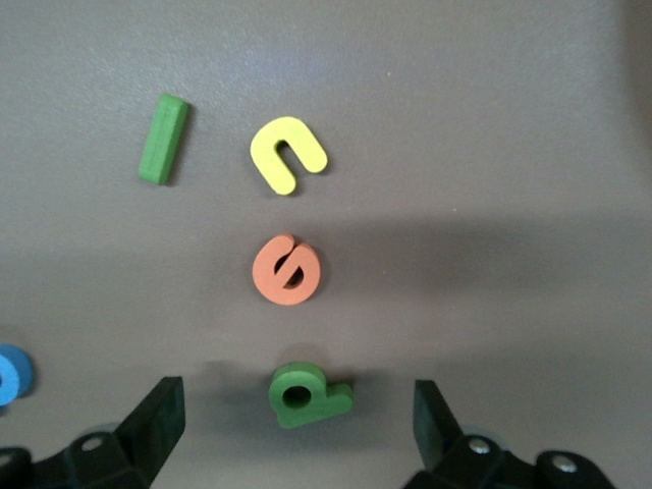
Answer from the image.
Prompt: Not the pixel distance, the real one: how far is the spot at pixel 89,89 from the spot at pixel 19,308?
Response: around 9.5 cm

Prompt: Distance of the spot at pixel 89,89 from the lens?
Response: around 14.6 cm

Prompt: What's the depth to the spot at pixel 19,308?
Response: around 16.3 cm

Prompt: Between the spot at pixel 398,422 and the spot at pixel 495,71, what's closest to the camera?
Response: the spot at pixel 495,71

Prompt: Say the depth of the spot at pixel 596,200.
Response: around 14.8 cm

